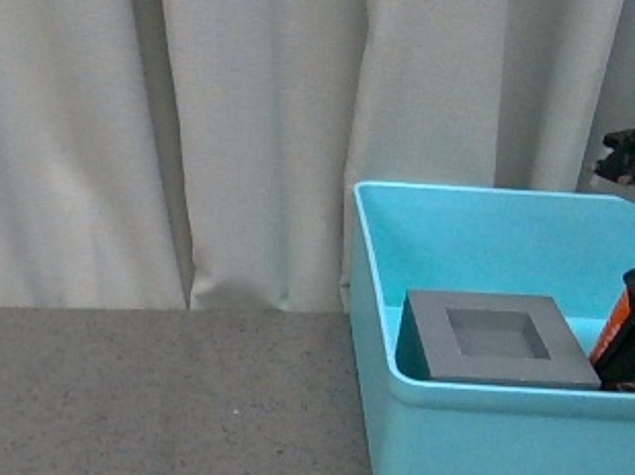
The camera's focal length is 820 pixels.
> Please tell me the depth of pixel x=27, y=299 as seen from the camera.
612 mm, roughly.
> Please tell me the depth of pixel x=435, y=109 as seen from the camera.
581 mm, roughly.
> Please tell me the depth of pixel x=128, y=93 as seen from the camera.
542 mm, roughly.
> Please tell me the depth of pixel x=609, y=109 as seen from the camera.
627 mm, roughly.
